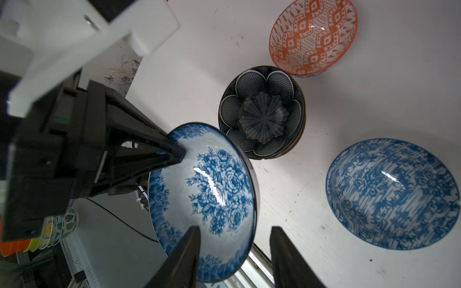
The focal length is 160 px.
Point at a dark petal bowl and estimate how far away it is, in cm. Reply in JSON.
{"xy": [262, 112], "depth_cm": 25.1}
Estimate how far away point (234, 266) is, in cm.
13.0
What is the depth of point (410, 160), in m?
0.195
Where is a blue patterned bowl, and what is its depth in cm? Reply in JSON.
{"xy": [391, 195], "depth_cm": 21.6}
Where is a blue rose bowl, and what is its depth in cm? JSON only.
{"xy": [211, 190], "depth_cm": 17.8}
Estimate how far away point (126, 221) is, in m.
0.470
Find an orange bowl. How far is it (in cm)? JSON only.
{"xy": [312, 37], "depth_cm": 27.5}
